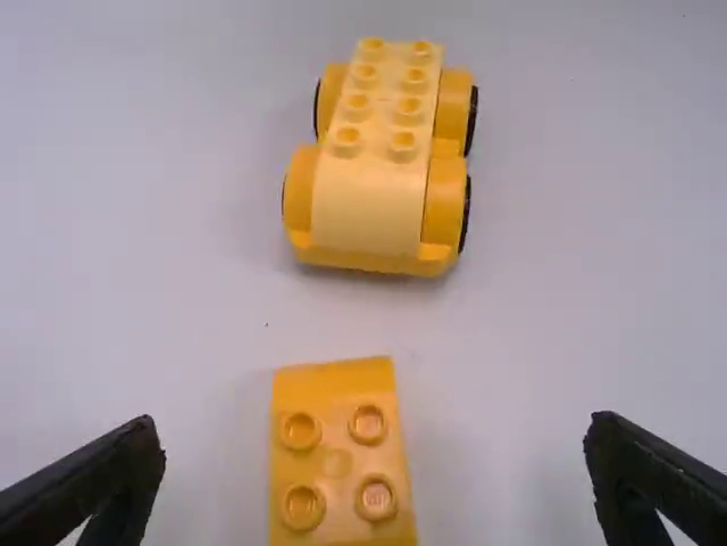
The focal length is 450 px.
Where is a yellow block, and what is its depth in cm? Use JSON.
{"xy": [339, 477], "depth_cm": 10.0}
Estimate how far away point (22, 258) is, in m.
0.164
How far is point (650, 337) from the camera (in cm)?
14.0
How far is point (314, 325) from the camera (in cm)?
14.6
